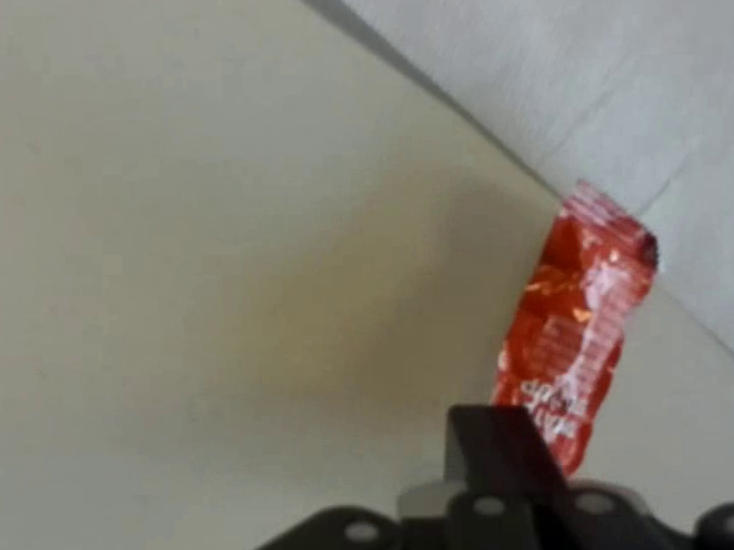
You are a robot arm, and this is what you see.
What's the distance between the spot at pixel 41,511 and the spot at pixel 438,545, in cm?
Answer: approx. 9.8 centimeters
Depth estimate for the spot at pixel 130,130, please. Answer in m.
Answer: approx. 0.171 meters
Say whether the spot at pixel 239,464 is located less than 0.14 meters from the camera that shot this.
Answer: no
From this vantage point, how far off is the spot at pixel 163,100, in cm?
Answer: approx. 17.1 centimeters
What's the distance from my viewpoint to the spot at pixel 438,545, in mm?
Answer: approx. 124 millimeters
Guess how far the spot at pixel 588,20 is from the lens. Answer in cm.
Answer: approx. 18.1 centimeters
